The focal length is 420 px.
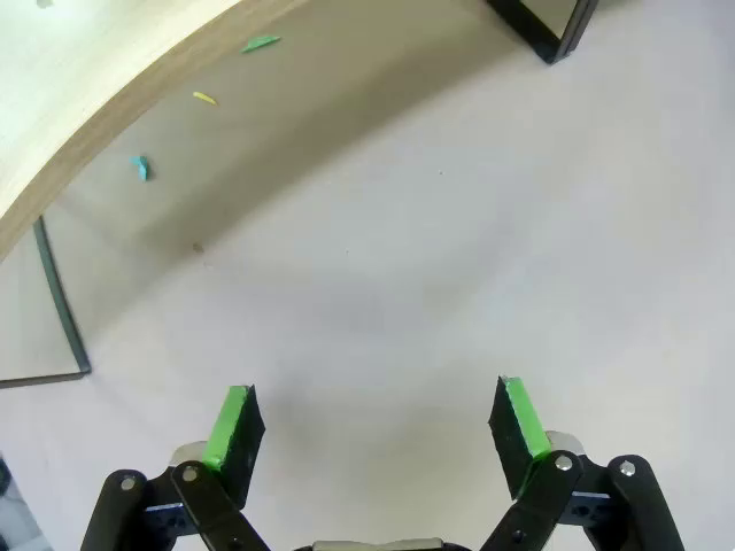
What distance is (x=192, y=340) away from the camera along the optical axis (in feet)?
0.84

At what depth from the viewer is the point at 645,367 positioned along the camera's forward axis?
21.7cm

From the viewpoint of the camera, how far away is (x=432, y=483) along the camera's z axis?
0.23 m

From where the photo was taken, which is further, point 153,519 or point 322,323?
point 322,323

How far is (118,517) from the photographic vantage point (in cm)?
7.7

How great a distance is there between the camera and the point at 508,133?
239mm

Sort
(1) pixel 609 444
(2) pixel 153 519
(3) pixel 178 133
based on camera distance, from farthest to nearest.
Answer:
(3) pixel 178 133
(1) pixel 609 444
(2) pixel 153 519

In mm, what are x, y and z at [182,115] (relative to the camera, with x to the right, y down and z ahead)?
(-137, -123, 271)

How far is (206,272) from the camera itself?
0.845 feet

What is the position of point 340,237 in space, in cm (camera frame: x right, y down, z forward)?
(-1.6, -2.7, 24.8)

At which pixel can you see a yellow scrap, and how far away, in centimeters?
[204, 98], 26.9 centimeters

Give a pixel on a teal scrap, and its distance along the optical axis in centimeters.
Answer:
(141, 169), 27.2 centimeters

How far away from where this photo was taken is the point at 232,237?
0.843 ft

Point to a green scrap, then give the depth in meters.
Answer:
(261, 44), 0.267 meters

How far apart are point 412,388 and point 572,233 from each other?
0.13m

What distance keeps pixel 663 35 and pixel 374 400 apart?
35.3cm

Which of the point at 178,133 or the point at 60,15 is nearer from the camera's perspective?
the point at 60,15

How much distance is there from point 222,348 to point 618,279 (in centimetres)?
25.2

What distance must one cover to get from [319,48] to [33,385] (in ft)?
1.20

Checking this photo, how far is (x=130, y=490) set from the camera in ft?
0.28
